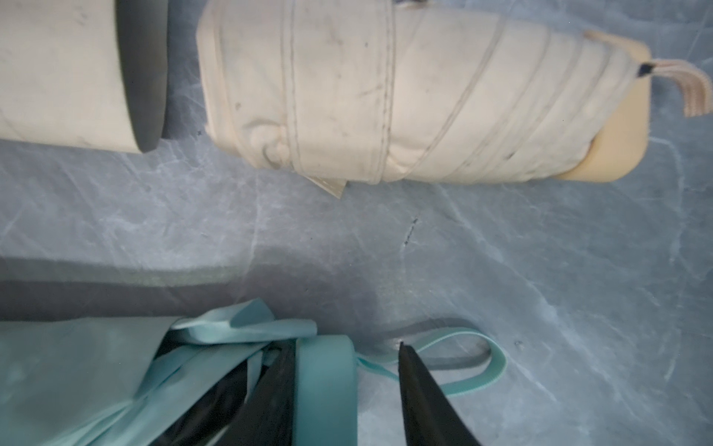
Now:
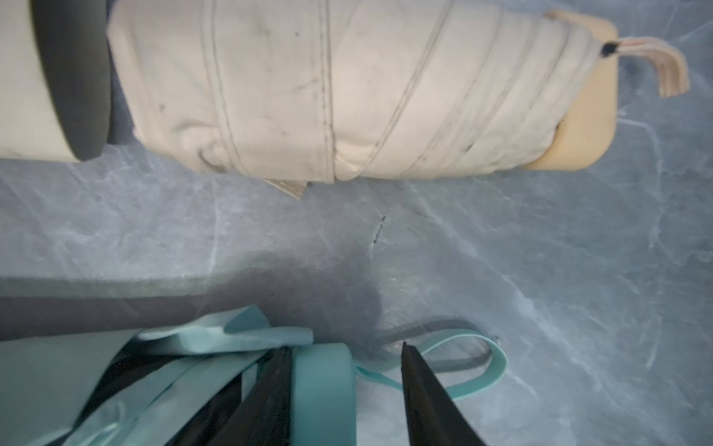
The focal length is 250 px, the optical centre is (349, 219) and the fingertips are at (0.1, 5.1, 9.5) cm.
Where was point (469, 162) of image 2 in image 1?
[508, 170]
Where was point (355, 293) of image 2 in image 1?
[385, 291]
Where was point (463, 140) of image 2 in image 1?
[506, 148]
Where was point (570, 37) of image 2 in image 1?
[611, 57]
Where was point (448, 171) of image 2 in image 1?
[487, 177]
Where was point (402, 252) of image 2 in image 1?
[432, 254]
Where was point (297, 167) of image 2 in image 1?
[350, 166]
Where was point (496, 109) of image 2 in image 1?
[539, 120]
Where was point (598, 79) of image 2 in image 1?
[632, 97]
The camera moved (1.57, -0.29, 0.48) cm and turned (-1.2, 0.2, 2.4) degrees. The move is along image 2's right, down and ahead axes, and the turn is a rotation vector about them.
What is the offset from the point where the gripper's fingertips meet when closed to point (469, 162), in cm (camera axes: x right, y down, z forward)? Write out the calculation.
Match in image 1: (508, 170)
Lens distortion: small
With the camera's turn undone = (508, 170) rotated by (1.2, -0.2, -2.4) degrees = (505, 158)
Disparity in x = 505 - 469 = 36 px
Pixels from centre = 505 - 349 = 156 px
Depth = (focal length * move right - pixels from centre * move ahead) / disparity = (250 * 1.57 - 156 * 0.48) / 36 = (392.5 - 74.88) / 36 = 317.62 / 36 = 8.8 cm
Right of the camera ~ 4.2 cm
Down from the camera ~ -1.8 cm
Offset = (right, down, depth) - fingertips = (4.2, -1.8, 8.8) - (0.1, 5.1, 9.5) = (4.1, -6.9, -0.7) cm
Between the fingers? no
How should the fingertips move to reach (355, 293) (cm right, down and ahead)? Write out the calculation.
Match in image 1: (385, 291)
Lens distortion: small
With the camera's turn undone = (385, 291) rotated by (1.2, -0.2, -2.4) degrees = (387, 284)
Disparity in x = 387 - 355 = 32 px
Pixels from centre = 387 - 349 = 38 px
Depth = (focal length * move right - pixels from centre * move ahead) / disparity = (250 * 1.57 - 38 * 0.48) / 32 = (392.5 - 18.24) / 32 = 374.26 / 32 = 11.7 cm
Right of the camera ~ 0.3 cm
Down from the camera ~ 3.2 cm
Offset = (right, down, depth) - fingertips = (0.3, 3.2, 11.7) - (0.1, 5.1, 9.5) = (0.2, -1.9, 2.2) cm
Between the fingers? no
